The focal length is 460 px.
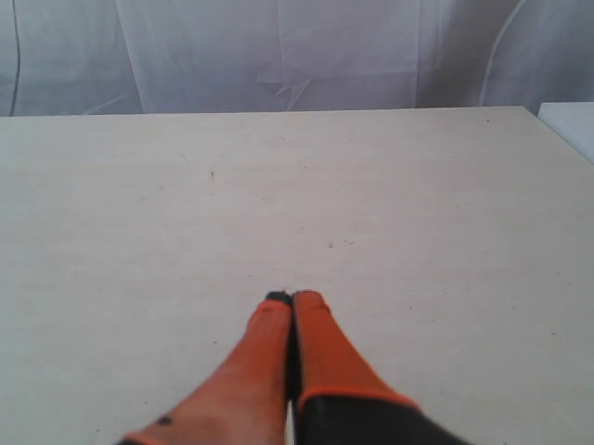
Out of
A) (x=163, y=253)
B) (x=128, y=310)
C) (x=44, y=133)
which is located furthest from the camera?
(x=44, y=133)

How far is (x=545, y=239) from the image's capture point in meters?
0.43

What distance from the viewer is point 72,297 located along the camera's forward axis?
0.38 m

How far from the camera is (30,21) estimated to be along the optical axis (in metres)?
0.70

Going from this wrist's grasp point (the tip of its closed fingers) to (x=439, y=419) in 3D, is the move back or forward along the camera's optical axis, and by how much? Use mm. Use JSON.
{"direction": "forward", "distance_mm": 168}

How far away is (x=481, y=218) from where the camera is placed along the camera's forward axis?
46.2cm

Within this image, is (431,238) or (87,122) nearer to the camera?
(431,238)

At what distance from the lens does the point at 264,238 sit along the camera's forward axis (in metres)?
0.44

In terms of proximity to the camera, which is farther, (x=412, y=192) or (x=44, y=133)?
(x=44, y=133)

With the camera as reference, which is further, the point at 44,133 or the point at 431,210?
the point at 44,133

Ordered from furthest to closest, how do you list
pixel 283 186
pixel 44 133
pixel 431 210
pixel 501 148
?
pixel 44 133 → pixel 501 148 → pixel 283 186 → pixel 431 210

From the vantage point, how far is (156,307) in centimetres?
36.8

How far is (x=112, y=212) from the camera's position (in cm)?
47.7

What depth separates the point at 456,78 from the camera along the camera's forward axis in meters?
0.76

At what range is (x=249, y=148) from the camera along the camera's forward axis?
0.59 m

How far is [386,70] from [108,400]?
2.066ft

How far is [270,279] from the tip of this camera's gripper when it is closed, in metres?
0.27

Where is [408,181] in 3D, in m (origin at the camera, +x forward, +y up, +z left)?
(0.522, 0.026, -0.129)

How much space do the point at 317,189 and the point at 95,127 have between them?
355 millimetres

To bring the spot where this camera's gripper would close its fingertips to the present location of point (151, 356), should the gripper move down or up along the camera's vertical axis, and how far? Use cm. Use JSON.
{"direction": "down", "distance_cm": 7.8}

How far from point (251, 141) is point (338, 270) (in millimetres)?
274

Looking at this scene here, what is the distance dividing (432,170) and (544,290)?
0.20m

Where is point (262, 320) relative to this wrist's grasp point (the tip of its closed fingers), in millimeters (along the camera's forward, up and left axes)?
(-21, 7, 7)

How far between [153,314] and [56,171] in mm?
284

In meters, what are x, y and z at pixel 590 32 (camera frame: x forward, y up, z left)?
(0.718, 0.266, -0.459)

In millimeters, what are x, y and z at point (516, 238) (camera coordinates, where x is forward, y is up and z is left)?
(434, -33, -208)

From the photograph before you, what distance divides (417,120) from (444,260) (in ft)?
1.02
